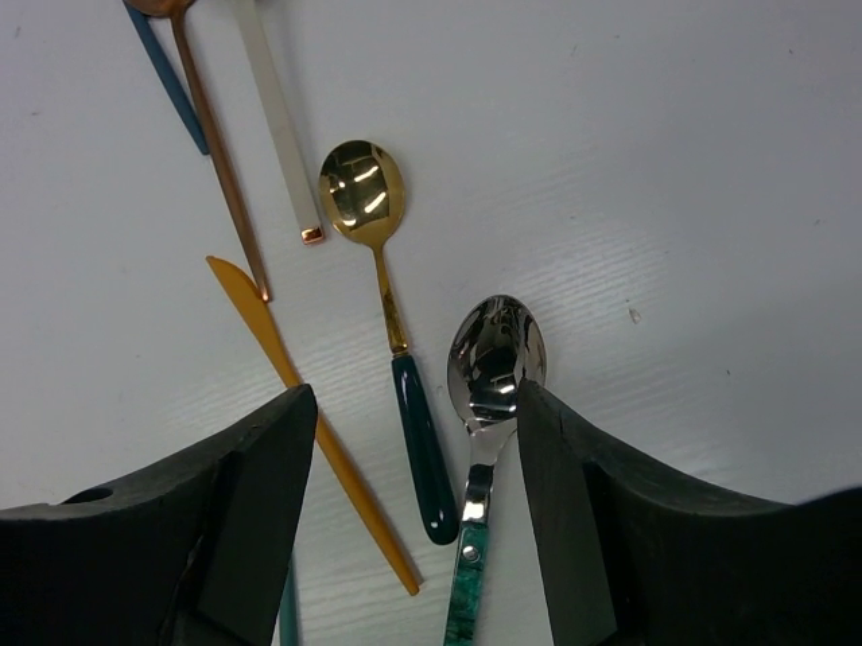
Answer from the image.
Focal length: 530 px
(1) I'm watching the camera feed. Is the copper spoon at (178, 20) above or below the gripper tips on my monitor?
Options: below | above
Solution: above
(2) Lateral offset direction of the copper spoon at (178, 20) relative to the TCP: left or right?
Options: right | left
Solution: left
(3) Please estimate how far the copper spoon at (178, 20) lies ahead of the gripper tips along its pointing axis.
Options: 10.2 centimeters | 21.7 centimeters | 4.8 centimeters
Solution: 21.7 centimeters
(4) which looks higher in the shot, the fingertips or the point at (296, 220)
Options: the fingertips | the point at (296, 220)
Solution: the point at (296, 220)
